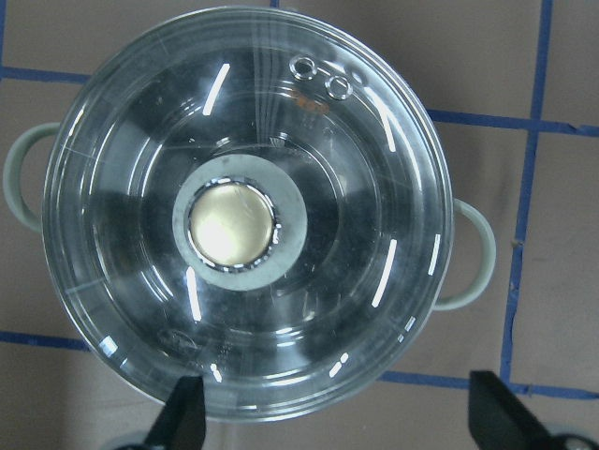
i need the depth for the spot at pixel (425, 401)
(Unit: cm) 39.8 cm or so.
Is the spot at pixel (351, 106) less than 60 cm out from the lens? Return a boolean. True
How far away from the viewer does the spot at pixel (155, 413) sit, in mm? Roughly 401 mm from the viewpoint.
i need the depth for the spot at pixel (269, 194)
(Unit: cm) About 20.6 cm.
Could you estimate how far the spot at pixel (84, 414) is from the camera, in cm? I'd say 40.2 cm.
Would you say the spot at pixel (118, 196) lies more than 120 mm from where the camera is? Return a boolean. True
